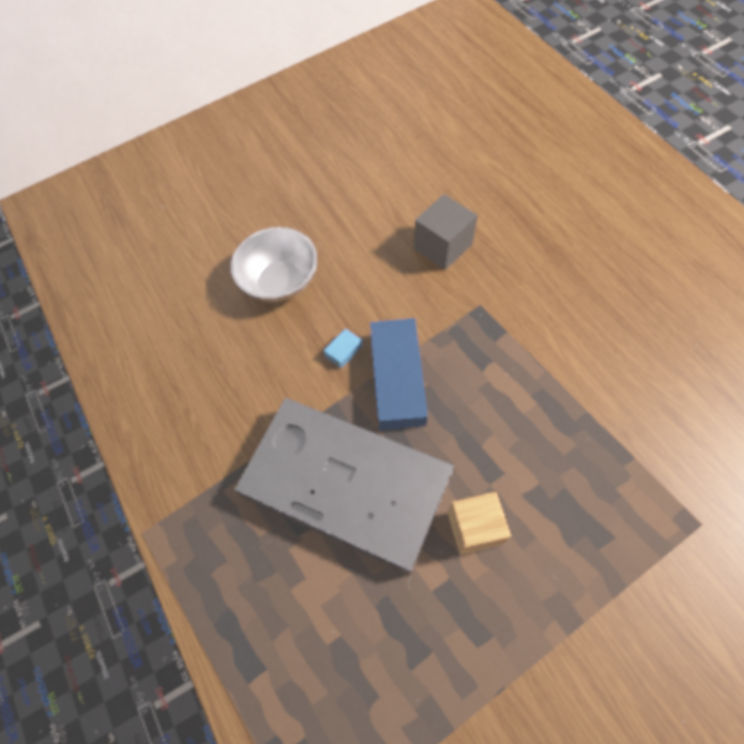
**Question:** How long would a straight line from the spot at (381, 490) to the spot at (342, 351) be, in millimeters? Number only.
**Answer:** 152

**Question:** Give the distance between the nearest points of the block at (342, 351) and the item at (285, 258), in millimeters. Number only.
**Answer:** 61

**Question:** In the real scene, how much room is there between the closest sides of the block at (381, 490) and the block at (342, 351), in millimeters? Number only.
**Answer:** 60

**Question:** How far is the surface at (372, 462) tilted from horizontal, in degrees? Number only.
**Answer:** 0

